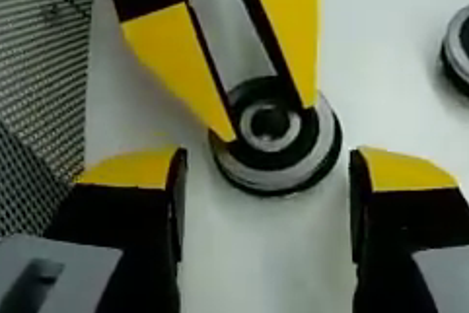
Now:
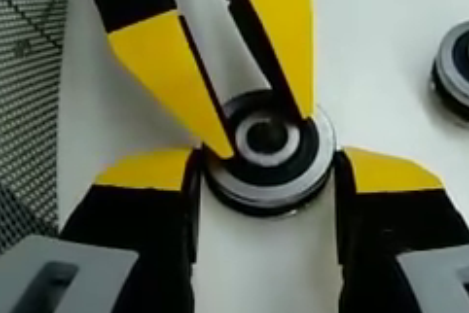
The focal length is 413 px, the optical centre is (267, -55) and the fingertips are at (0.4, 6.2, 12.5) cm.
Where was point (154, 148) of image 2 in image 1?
[150, 141]
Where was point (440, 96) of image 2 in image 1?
[448, 76]
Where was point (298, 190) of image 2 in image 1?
[299, 174]
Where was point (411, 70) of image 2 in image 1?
[420, 48]
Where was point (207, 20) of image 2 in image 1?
[221, 5]
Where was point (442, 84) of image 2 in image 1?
[450, 64]
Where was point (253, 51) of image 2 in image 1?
[263, 39]
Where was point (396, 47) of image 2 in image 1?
[406, 24]
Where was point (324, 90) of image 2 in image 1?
[327, 78]
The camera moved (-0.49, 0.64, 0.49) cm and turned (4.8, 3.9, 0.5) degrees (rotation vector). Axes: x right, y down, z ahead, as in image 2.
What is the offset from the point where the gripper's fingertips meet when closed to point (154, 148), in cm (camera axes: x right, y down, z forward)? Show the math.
Match in image 1: (150, 141)
Lens distortion: too large to triangulate
Depth ≈ 13.2 cm
Right of the camera ≈ -4.0 cm
Down from the camera ≈ 7.3 cm
Offset = (right, down, depth) - fingertips = (-4.0, 7.3, 13.2) - (0.4, 6.2, 12.5) = (-4.4, 1.1, 0.7) cm
Between the fingers? maybe
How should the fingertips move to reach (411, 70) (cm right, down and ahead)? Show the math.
Match in image 1: (420, 48)
Lens distortion: noticeable, but triangulation still works here
Without the rotation = (420, 48) rotated by (-4.8, -3.9, -0.5) degrees = (393, 82)
Disparity in x = 393 - 411 = -18 px
Pixels from centre = 393 - 267 = 126 px
Depth = (focal length * move right - pixels from centre * move ahead) / disparity = (413 * (-0.49) - 126 * 0.49) / (-18) = (-202.37 - 61.74) / (-18) = -264.11 / (-18) = 14.7 cm
Right of the camera ≈ 5.6 cm
Down from the camera ≈ 4.8 cm
Offset = (right, down, depth) - fingertips = (5.6, 4.8, 14.7) - (0.4, 6.2, 12.5) = (5.2, -1.4, 2.2) cm
Between the fingers? no
